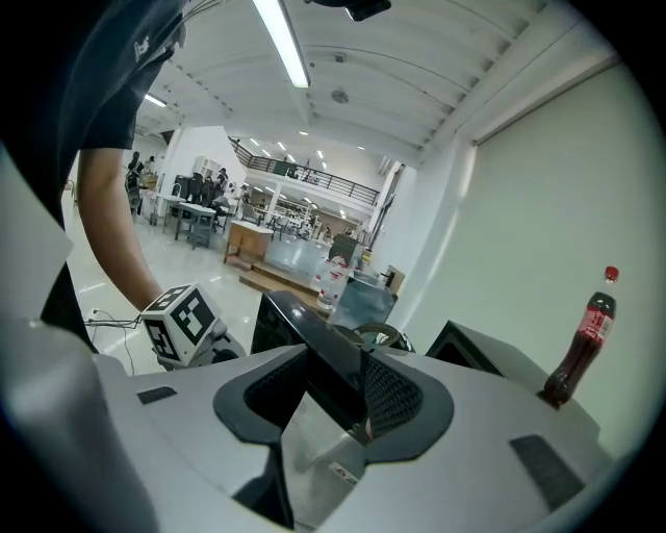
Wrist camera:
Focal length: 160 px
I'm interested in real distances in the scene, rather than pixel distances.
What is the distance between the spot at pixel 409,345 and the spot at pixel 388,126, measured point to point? 2.71 m
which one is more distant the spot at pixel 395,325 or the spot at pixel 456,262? the spot at pixel 395,325
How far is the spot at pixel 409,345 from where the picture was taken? 1.17 m
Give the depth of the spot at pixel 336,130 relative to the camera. 2.08 m
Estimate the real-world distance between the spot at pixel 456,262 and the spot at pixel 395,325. 0.79 m
